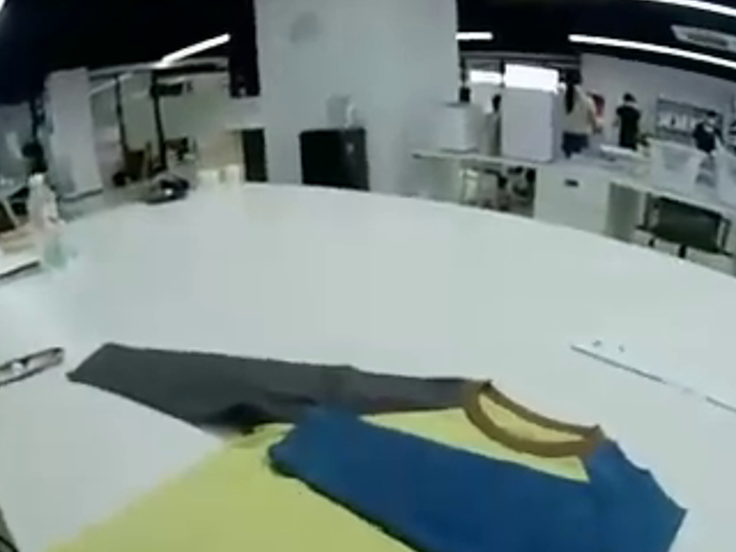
Q1. How far is the blue sleeve @ (488, 497) from where the picture was taken? Measure in centimetres. Digits only.
A1. 32.1

Q2. Depth estimate for point (396, 70), please. Measure in centimetres. Digits only.
A2. 293.2

Q3. I'm trying to figure out if point (77, 550) or the grey sleeve @ (235, 385) is closer to the camera. Which?
A3. point (77, 550)

Q4. Tell me if point (387, 104) is farther away than point (49, 267).
A4. Yes

Q5. Need depth of point (672, 205) from the camera. Measure in centimetres. Digits only.
A5. 276.4

